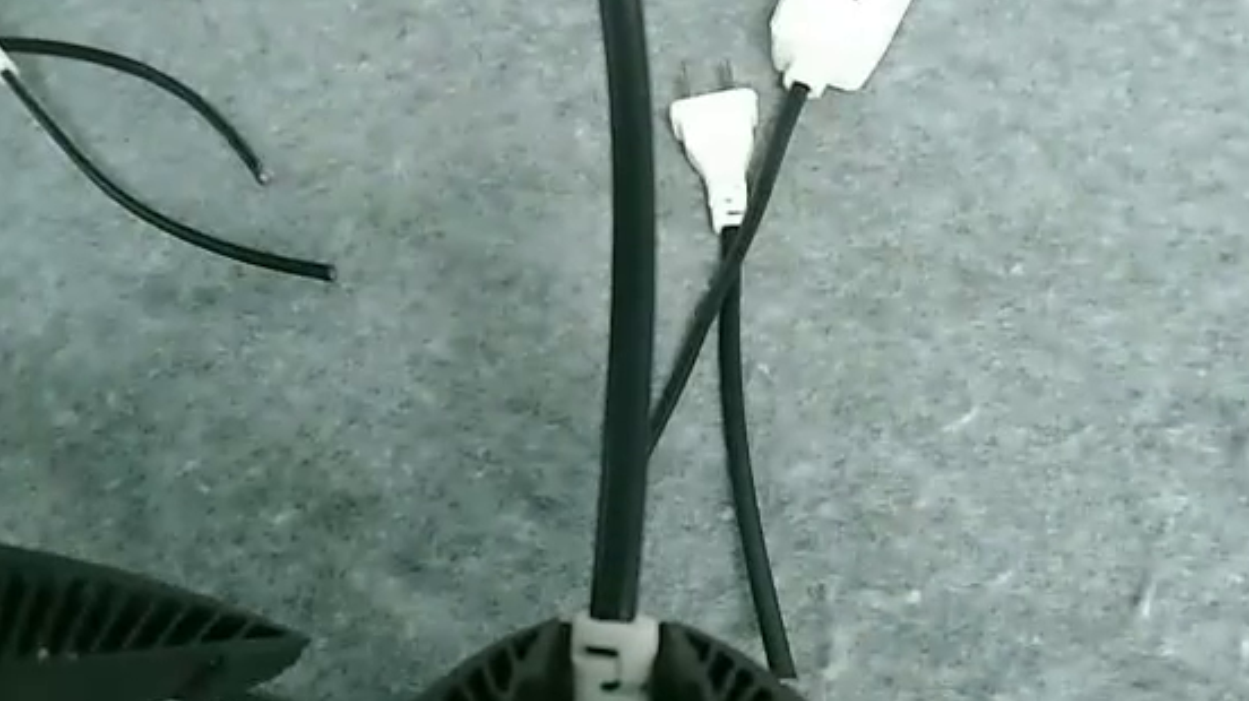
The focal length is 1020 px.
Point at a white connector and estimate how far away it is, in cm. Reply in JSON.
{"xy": [716, 123], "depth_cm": 27.5}
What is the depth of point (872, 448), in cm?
24.7
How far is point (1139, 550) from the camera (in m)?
0.230
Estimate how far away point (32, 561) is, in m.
0.137
